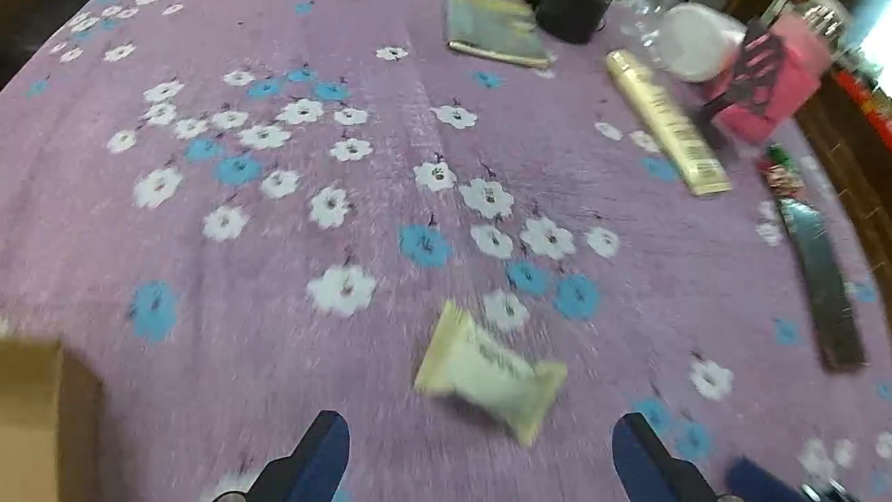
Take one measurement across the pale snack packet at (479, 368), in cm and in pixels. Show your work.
True size ≈ 5.4 cm
Opposite edges: (429, 343), (551, 406)
Apparent size = √((551 − 429)² + (406 − 343)²) = 137 px
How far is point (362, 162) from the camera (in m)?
0.197
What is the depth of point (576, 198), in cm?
22.9
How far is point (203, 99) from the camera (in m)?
0.188
